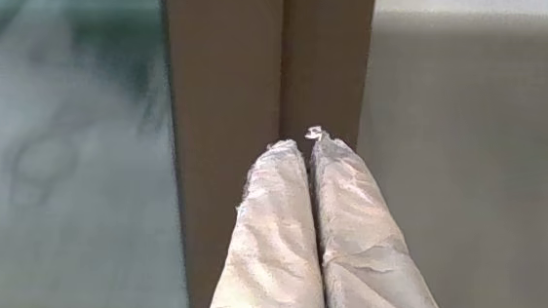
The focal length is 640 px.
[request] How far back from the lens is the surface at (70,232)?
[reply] about 51.3 inches
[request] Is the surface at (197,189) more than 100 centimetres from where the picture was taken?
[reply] no
